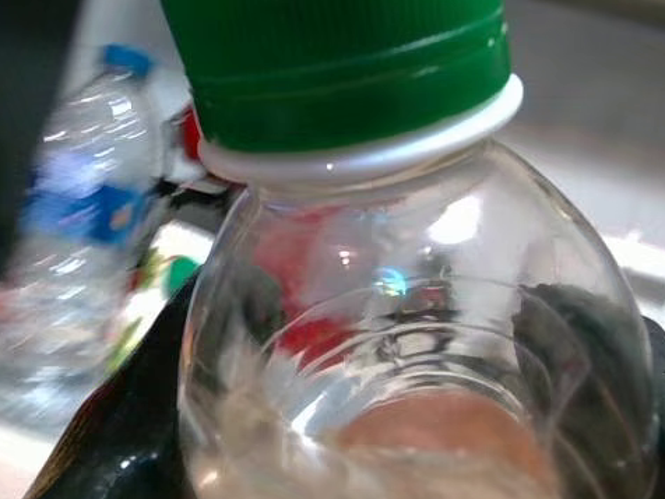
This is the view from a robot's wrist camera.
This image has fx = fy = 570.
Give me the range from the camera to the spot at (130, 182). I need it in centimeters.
29.7 cm
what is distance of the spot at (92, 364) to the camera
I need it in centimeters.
31.5 cm
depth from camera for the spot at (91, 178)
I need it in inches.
11.3 in
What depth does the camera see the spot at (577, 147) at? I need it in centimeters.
80.9 cm
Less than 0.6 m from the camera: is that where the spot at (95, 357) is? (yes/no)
yes
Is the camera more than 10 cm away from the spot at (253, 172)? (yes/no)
no
